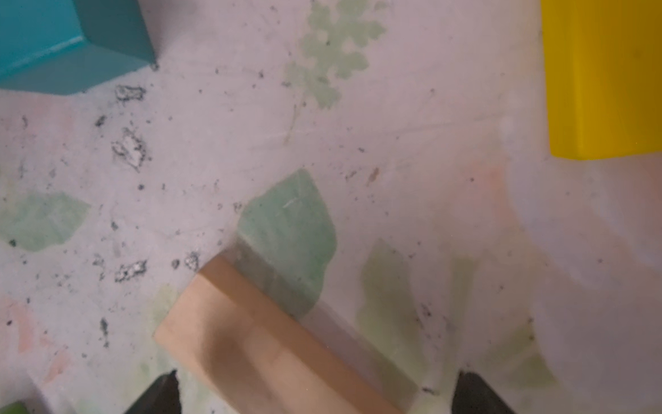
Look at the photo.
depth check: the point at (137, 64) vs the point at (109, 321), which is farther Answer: The point at (109, 321).
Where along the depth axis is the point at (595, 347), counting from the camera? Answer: Around 114 mm.
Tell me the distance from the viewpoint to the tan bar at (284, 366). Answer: Around 108 mm.
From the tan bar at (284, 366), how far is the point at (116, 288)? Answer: Around 61 mm.
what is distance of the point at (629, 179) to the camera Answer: Around 105 mm.
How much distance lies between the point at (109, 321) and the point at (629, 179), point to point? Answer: Around 161 mm.
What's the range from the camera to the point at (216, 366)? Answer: Around 110 mm.
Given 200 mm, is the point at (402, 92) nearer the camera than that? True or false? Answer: True.
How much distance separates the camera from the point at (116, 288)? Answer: Around 124 mm.
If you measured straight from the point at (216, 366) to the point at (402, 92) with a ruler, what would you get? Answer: Around 89 mm.
